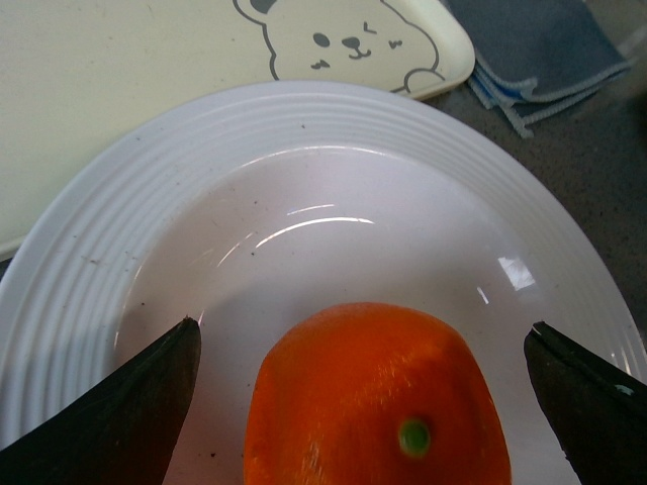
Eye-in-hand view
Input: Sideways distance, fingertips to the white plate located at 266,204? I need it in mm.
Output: 30mm left
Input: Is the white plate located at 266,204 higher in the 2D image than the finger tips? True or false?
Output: True
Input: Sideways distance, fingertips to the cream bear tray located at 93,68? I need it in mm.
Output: 108mm left
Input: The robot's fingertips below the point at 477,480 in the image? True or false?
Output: False
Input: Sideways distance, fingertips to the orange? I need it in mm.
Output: 1mm right
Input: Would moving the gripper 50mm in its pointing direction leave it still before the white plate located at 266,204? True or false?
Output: True
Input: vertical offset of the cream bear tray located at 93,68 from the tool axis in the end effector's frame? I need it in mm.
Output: 50mm up
